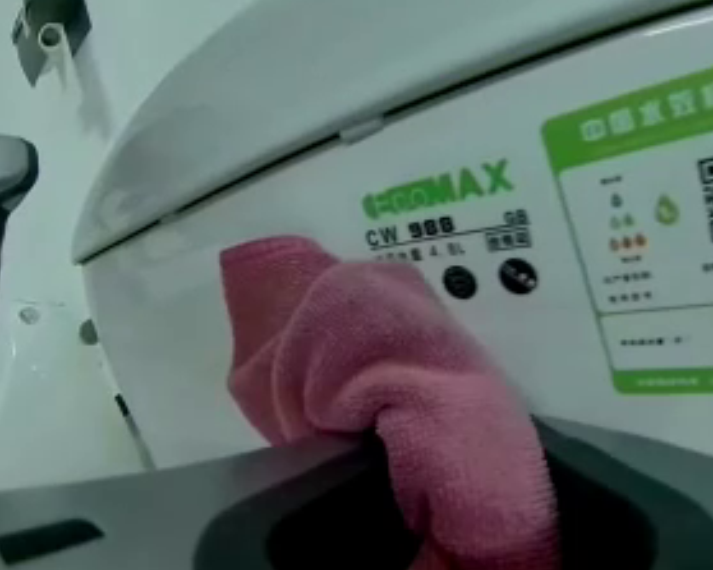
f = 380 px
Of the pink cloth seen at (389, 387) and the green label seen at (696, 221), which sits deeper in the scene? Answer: The pink cloth is the farther one.
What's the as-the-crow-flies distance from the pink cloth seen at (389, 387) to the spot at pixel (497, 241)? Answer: About 0.041 m apart.
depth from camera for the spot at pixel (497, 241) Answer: The depth is 0.080 m.
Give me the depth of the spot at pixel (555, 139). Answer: Approximately 0.063 m.
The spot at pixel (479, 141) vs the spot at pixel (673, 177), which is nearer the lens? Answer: The spot at pixel (673, 177), I think.
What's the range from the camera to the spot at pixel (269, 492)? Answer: Approximately 0.076 m.
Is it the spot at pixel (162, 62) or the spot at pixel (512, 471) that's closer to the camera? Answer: The spot at pixel (512, 471) is nearer.
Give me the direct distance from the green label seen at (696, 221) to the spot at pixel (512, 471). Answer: Somewhere around 0.064 m.
